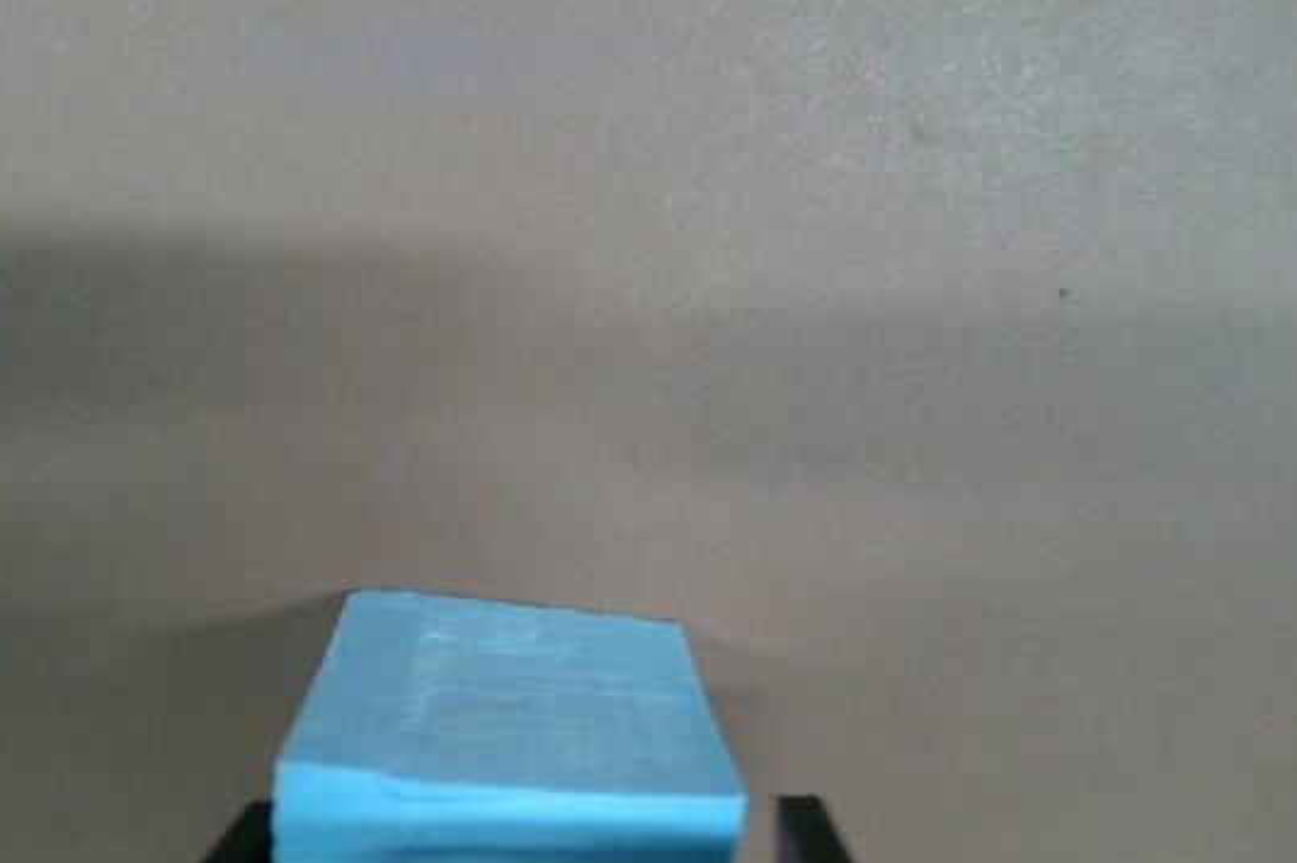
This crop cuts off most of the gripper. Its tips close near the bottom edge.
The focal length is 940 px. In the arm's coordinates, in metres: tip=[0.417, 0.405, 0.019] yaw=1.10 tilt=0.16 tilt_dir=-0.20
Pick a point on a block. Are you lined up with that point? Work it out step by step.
Block: pixel (510, 803)
Where the gripper would land: (538, 827)
Error right in the picture ≈ -0.002 m
Error up in the picture ≈ 0.030 m
Picture right, in the arm's axes = (cos(yaw), sin(yaw)) = (cos(1.10), sin(1.10)) = (0.454, 0.891)
Picture up, in the arm's axes = (-sin(yaw), cos(yaw)) = (-0.891, 0.454)
Move = error right * picture right + error up * picture up = -0.002 * (0.454, 0.891) + 0.030 * (-0.891, 0.454) = (-0.028, 0.012) m
Target = tip + move = (0.417, 0.405) + (-0.028, 0.012) = (0.389, 0.417) m
Distance to move = sqrt((-0.028)^2 + 0.012^2) = 0.030 m
Lined up (within 0.02 m)? 0.030 >= 0.02, so no
